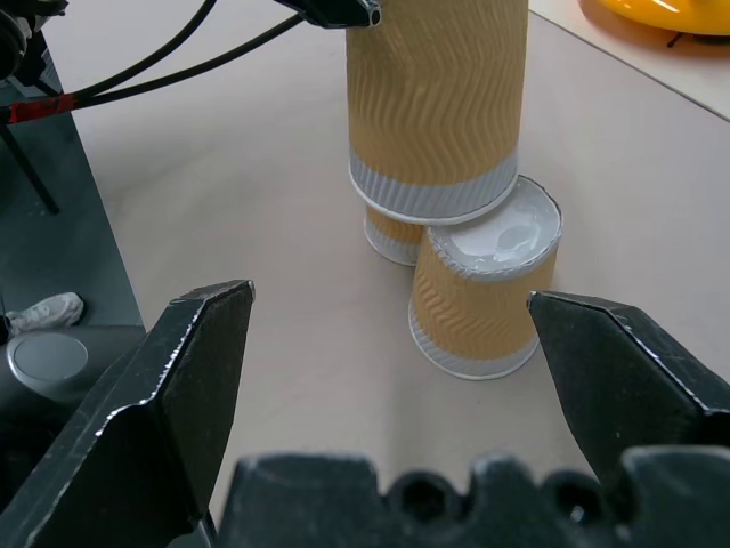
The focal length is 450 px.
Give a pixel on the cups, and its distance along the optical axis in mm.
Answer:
[440,104], 140 mm

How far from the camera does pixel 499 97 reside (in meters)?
0.14

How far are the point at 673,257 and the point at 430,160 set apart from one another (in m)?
0.18

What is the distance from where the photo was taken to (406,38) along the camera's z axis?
12.8cm

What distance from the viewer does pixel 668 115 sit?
30.7cm

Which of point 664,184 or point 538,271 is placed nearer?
point 538,271

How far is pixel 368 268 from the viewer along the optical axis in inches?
10.44

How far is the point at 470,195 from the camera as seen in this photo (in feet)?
0.54

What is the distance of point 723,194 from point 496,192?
0.629 ft

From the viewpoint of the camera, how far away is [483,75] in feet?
0.45

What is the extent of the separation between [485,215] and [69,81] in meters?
0.43

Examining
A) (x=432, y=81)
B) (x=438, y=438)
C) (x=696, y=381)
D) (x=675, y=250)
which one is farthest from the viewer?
(x=675, y=250)

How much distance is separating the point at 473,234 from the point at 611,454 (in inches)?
4.32

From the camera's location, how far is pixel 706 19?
314 mm

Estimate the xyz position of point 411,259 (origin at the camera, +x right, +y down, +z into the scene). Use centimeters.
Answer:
(2.9, -0.8, 25.6)

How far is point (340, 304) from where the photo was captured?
25.4cm

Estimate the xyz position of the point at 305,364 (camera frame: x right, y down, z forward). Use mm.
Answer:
(-28, 48, 236)

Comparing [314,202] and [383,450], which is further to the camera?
[314,202]
